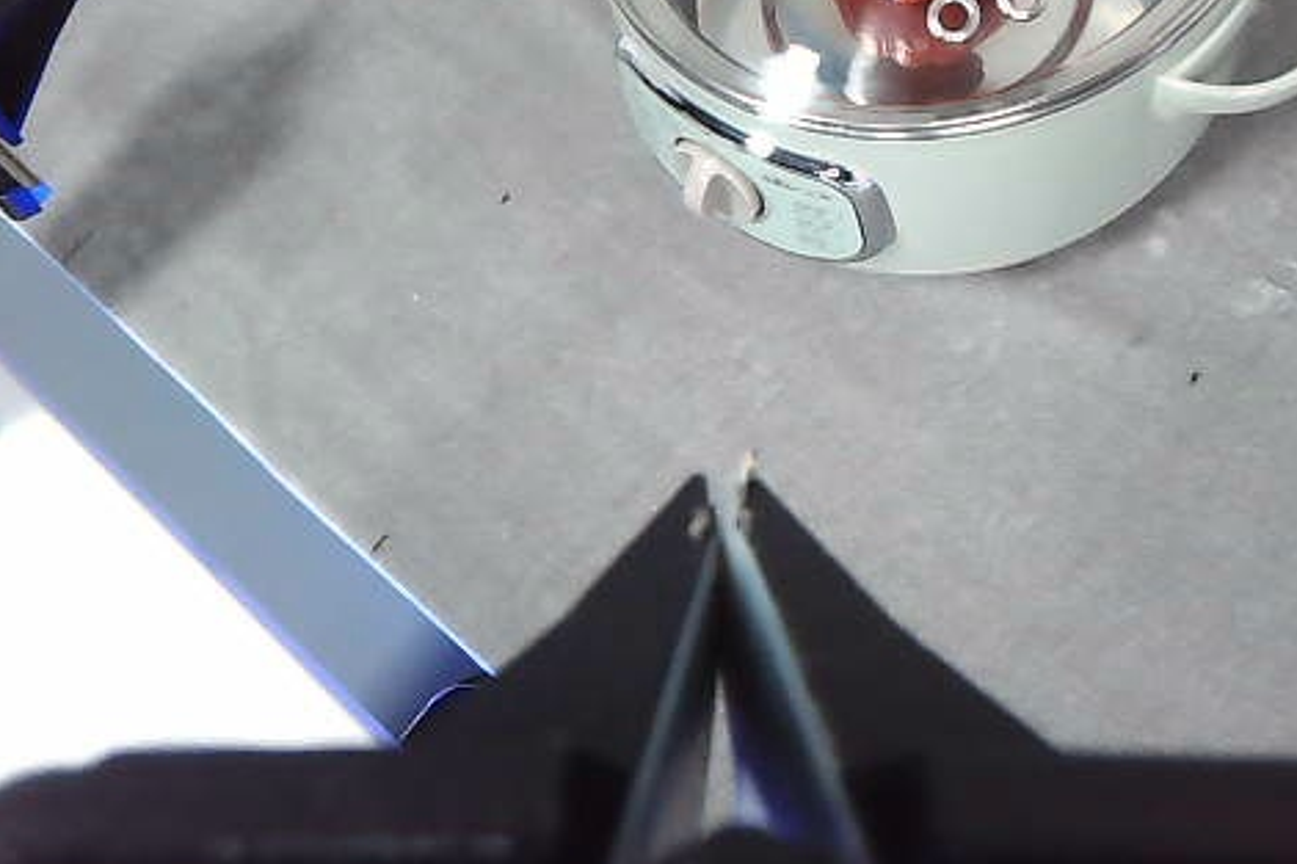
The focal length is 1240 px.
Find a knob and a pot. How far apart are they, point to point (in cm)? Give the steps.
Knob: at (716, 189), depth ≈ 45.8 cm
Pot: at (820, 120), depth ≈ 40.2 cm
Gap in the image plane ≈ 3.9 cm
Depth gap = 45.8 - 40.2 = 5.6 cm
Distance = √(gap in the image plane² + depth gap²) = √(3.9² + 5.6²) = 6.8 cm
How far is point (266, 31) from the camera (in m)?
0.621
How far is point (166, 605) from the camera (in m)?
0.512
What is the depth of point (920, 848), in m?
0.060
